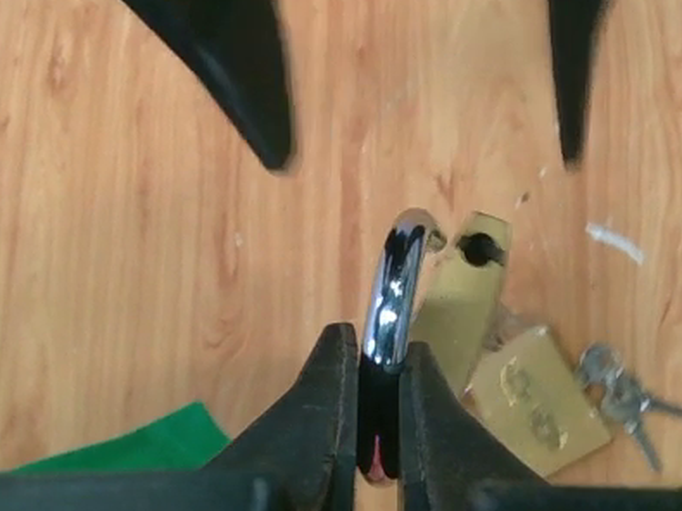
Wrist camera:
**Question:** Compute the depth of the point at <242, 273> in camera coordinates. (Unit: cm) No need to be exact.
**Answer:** 49

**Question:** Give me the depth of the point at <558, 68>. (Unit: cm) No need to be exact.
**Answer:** 14

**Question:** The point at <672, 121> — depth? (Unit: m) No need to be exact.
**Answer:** 0.36

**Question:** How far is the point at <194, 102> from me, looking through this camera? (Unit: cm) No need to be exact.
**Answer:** 54

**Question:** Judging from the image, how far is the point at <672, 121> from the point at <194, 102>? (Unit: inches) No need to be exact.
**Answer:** 13

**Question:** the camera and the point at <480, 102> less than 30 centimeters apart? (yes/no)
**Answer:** No

